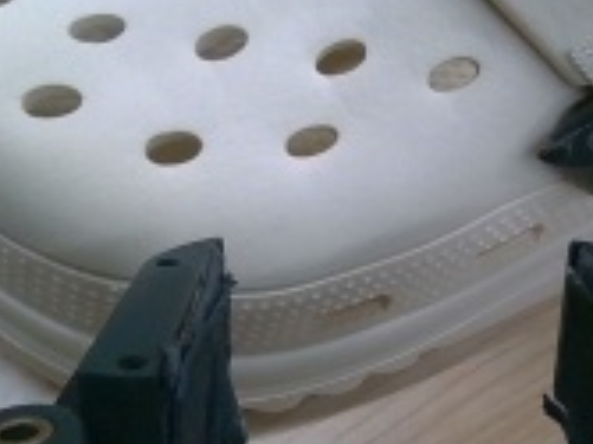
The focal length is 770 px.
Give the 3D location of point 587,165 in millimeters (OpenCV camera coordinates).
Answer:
(52, -10, 137)

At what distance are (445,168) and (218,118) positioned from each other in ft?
0.136

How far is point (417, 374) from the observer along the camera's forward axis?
186 mm

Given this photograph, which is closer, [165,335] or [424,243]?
[165,335]

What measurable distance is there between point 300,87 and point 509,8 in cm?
3.8

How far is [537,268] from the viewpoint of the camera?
168 mm

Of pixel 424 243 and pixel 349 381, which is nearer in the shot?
pixel 424 243

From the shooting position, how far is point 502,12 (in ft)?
0.445

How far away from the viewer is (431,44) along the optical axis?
13.9 cm

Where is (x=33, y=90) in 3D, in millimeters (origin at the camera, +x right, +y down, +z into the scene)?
(-45, -22, 136)

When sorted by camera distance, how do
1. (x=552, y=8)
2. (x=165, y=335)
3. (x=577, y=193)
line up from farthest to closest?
1. (x=577, y=193)
2. (x=552, y=8)
3. (x=165, y=335)

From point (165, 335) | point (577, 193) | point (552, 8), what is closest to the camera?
point (165, 335)

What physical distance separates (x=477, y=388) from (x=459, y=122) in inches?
3.01

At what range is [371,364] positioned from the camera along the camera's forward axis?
0.166m

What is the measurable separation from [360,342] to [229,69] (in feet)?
0.198

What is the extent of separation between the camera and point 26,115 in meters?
0.134

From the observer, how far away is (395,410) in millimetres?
181

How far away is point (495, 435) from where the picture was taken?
0.595 ft

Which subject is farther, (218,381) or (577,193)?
(577,193)

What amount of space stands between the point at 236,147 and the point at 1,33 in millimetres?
45

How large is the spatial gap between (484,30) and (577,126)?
2.3cm

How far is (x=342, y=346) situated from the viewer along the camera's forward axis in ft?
0.518

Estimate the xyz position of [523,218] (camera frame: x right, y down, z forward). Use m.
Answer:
(0.045, -0.001, 0.151)
